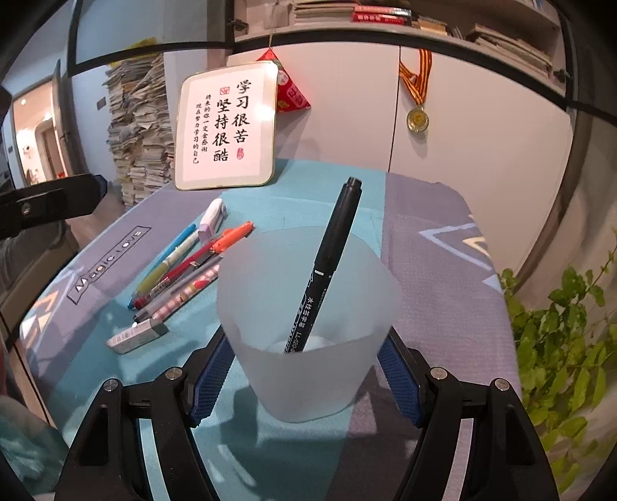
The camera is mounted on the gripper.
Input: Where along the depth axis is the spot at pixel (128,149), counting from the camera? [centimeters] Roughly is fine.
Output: About 99 cm from the camera.
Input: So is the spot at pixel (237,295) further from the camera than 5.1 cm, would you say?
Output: Yes
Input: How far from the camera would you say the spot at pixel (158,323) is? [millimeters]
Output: 162 mm, roughly.
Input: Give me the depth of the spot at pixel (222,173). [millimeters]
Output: About 367 mm.
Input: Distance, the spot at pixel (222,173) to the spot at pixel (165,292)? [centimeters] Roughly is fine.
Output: 25 cm or so.
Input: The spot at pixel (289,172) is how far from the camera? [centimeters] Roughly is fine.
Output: The depth is 42 cm.
